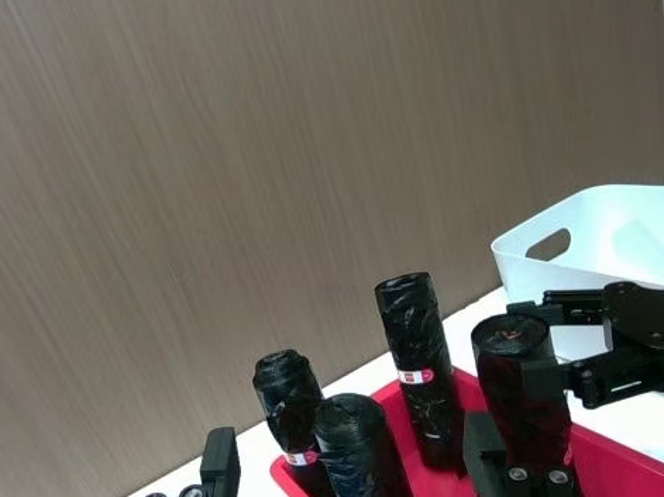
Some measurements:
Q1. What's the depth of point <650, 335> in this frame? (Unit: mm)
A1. Maybe 274 millimeters.

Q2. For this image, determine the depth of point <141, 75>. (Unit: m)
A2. 0.498 meters.

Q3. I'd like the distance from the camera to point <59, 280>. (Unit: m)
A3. It's about 0.496 meters away.

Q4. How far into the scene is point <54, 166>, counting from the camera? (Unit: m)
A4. That's 0.479 meters.

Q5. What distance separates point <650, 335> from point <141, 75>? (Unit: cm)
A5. roughly 44.5 centimeters

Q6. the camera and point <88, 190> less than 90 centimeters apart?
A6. yes

